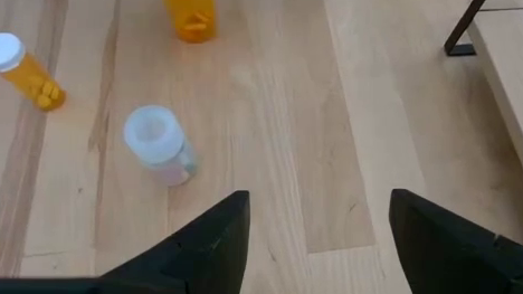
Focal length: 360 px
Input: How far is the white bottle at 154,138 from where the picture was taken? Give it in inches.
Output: 8.2
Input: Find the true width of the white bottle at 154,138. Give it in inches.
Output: 1.1
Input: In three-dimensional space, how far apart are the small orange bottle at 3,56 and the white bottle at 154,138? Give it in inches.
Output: 4.6
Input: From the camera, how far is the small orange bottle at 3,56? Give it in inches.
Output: 8.9
